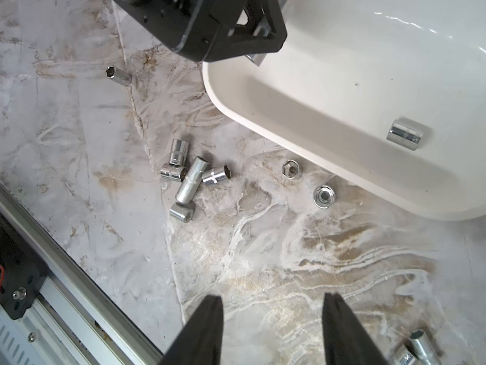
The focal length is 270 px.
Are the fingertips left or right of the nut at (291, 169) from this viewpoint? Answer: Left.
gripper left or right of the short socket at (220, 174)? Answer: Right.
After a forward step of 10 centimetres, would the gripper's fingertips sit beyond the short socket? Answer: No.
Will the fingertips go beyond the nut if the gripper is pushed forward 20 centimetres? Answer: Yes.
